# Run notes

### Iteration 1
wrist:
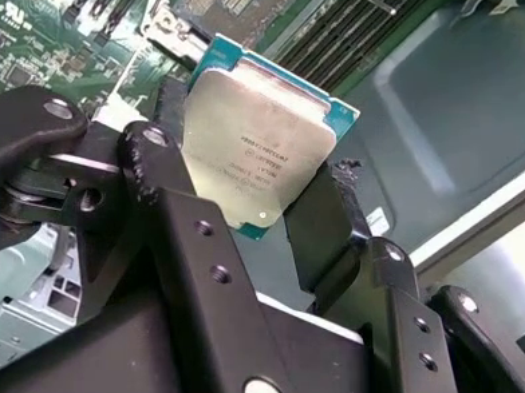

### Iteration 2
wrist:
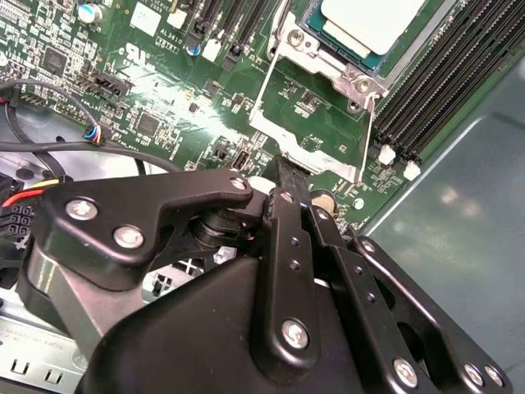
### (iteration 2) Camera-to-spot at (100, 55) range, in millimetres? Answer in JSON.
{"answer_mm": 177}

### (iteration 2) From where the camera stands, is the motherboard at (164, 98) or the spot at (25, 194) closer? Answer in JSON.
{"answer": "spot at (25, 194)"}

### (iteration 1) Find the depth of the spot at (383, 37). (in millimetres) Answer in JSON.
{"answer_mm": 308}

